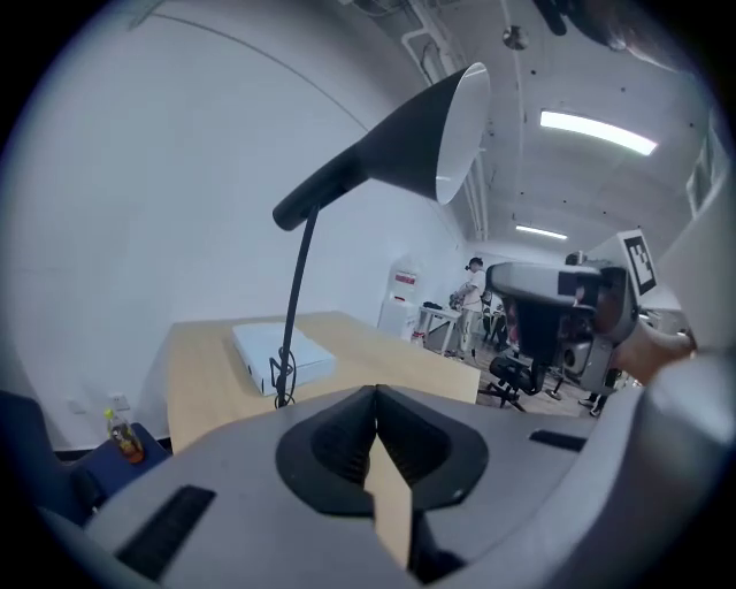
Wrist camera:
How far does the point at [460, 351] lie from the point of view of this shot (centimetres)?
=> 258.2 centimetres
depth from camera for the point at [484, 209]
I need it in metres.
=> 2.707 metres
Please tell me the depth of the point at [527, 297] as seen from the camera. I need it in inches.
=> 4.6 inches
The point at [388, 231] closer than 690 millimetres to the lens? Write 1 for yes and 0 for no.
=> 0
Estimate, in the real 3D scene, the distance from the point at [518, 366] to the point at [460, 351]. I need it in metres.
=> 1.309 metres
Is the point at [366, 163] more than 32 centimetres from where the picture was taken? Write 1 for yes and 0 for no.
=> 0
